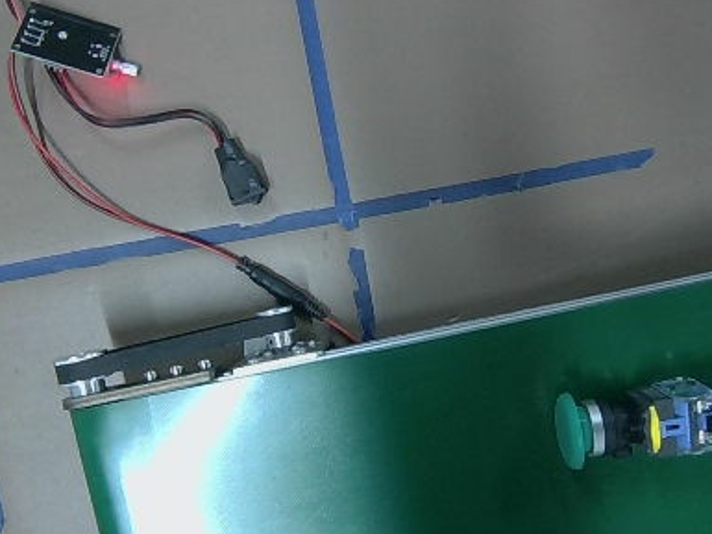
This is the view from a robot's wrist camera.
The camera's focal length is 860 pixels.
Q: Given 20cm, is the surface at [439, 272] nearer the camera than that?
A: No.
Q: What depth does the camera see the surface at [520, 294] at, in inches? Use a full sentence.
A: The z-distance from the camera to the surface at [520, 294] is 20.1in.
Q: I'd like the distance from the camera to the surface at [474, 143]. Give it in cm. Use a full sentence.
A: Seen from the camera, the surface at [474, 143] lies at a depth of 50.6cm.
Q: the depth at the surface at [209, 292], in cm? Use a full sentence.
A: The surface at [209, 292] is at a depth of 51.2cm.
